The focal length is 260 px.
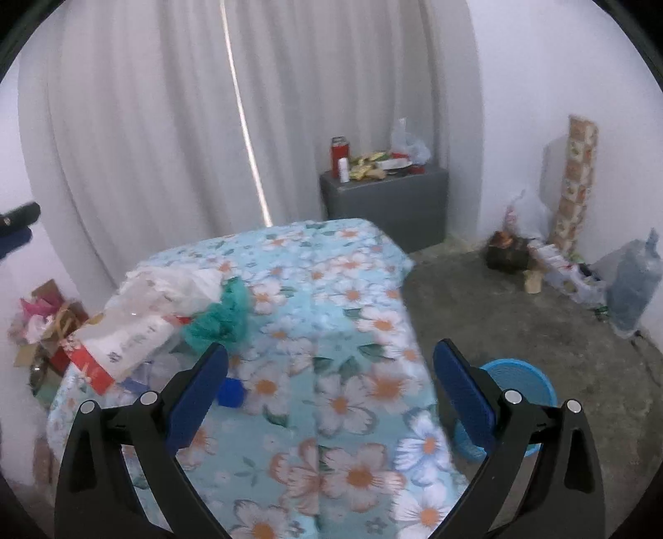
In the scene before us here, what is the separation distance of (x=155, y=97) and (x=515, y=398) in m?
1.41

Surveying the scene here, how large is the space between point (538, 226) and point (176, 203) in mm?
1943

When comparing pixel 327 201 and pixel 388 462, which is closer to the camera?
pixel 388 462

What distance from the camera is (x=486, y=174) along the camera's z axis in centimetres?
100.5

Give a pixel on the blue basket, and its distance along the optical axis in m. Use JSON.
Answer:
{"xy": [517, 381], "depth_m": 0.489}

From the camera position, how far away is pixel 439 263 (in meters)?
1.19

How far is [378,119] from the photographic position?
46.22 inches

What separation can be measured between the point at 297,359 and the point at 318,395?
53 millimetres

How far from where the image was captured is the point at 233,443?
20.7 cm

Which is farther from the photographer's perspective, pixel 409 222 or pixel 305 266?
pixel 409 222

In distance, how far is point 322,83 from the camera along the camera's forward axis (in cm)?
99.2

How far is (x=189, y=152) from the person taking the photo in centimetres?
98.5

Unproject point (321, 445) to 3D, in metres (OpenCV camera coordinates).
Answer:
(-0.007, 0.166, 0.206)

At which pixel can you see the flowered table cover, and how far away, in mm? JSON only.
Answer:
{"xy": [331, 331], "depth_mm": 321}

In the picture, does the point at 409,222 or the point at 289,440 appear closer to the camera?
the point at 289,440

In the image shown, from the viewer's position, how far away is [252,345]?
31.0cm

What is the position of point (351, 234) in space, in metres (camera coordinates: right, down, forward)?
(0.045, -0.079, 0.512)

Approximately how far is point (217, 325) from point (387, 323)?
0.693 ft

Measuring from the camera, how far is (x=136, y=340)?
0.22 metres

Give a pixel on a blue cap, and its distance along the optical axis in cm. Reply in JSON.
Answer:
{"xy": [230, 393], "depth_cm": 22.5}
